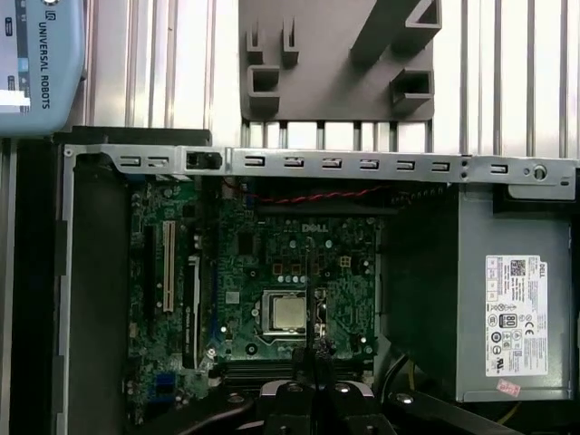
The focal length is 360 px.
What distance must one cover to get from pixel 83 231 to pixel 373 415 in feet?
0.68

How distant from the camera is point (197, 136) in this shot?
23.0cm

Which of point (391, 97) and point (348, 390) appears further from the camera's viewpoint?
point (391, 97)

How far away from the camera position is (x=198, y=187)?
0.29 m

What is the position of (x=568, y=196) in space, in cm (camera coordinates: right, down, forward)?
(17.4, -1.6, 22.1)

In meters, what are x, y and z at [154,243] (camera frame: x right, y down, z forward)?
(-0.129, 0.020, 0.345)

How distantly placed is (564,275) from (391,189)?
127 millimetres

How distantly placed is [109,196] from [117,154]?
0.11 m

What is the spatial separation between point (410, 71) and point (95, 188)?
295 mm

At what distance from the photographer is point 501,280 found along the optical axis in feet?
0.75

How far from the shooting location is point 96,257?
25.7cm

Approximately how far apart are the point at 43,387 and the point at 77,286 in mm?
56

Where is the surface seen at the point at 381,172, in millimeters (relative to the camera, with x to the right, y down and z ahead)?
(54, -29, 209)

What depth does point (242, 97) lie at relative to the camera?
0.37 meters

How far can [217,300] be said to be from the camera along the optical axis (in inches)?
13.93

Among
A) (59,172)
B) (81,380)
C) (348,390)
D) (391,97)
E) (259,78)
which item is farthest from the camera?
(391,97)

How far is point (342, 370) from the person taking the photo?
0.36 metres

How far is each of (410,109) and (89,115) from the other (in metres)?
0.33

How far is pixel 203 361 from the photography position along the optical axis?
0.35 m

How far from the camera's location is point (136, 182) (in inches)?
13.75

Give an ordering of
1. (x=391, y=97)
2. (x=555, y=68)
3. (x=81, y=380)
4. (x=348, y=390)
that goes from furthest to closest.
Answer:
(x=555, y=68) > (x=391, y=97) > (x=81, y=380) > (x=348, y=390)
